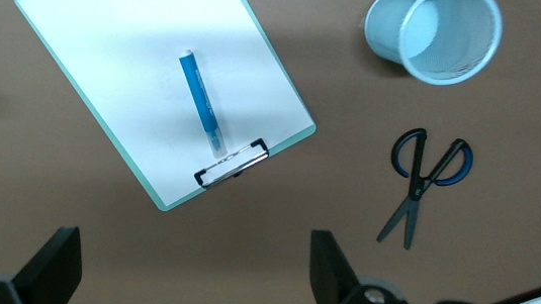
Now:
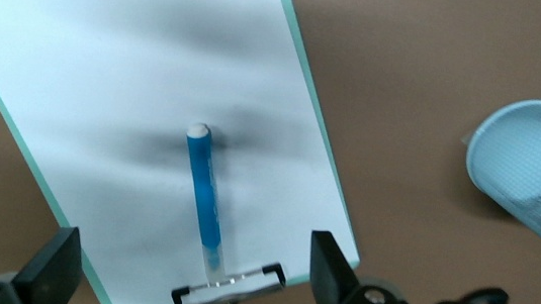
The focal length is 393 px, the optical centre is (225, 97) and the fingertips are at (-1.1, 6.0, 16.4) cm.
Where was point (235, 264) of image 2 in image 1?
[232, 144]
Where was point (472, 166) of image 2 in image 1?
[370, 40]
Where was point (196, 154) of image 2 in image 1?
[187, 69]
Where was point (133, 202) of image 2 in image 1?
[156, 113]
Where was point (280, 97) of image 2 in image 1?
[232, 22]
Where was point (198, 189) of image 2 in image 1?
[194, 92]
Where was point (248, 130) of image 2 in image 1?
[218, 47]
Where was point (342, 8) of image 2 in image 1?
out of view
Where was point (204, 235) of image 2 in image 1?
[205, 124]
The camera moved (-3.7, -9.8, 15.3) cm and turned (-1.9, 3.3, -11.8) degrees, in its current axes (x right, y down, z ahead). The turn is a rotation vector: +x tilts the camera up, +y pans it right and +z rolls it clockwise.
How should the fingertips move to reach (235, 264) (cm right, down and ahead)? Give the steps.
Match in image 1: (232, 144)
Lens distortion: small
With the camera's turn undone = (232, 144) rotated by (1.9, -3.3, 11.8) degrees = (201, 129)
Disparity in y = 129 − 264 = -135 px
Pixels from centre = 129 − 97 = 32 px
Depth = (focal length × move down − pixels from centre × move ahead) ÷ disparity = (393 × (-9.8) − 32 × 15.3) ÷ (-135) = (-3851.4 − 489.6) ÷ (-135) = -4341 ÷ (-135) = 32.2 cm
Right of the camera = (x − centre x) × depth ÷ focal length = (235 − 225) × 32.2 ÷ 393 = 0.8 cm
Down from the camera = (y − centre y) × depth ÷ focal length = (264 − 97) × 32.2 ÷ 393 = 13.7 cm
From the fingertips = (right, down, depth) − fingertips = (0.8, 13.7, 32.2) − (-1.1, 6.0, 16.4) = (1.9, 7.7, 15.8) cm
Is that point where the fingertips would close? no
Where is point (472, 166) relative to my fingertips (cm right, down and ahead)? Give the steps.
Match in image 1: (370, 40)
Lens distortion: small
With the camera's turn undone = (370, 40) rotated by (1.9, -3.3, 11.8) degrees = (355, 56)
Disparity in x = 355 − 472 = -117 px
Pixels from centre = 355 − 225 = 130 px
Depth = (focal length × move right − pixels from centre × move ahead) ÷ disparity = (393 × (-3.7) − 130 × 15.3) ÷ (-117) = (-1454.1 − 1989) ÷ (-117) = -3443.1 ÷ (-117) = 29.4 cm
Right of the camera ≈ 18.8 cm
Down from the camera ≈ 5.2 cm
From the fingertips = (right, down, depth) − fingertips = (18.8, 5.2, 29.4) − (-1.1, 6.0, 16.4) = (19.9, -0.8, 13.0) cm
Is that point where the fingertips would close? no
